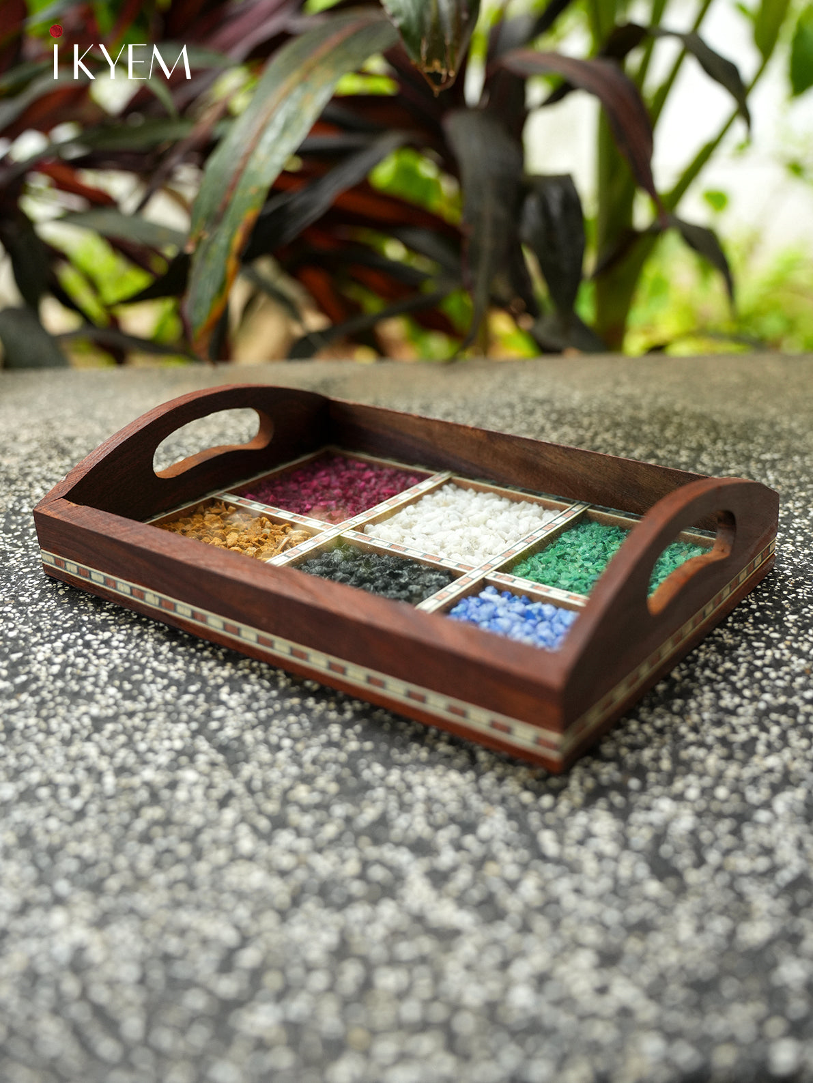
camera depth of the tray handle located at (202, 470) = 58.7 cm
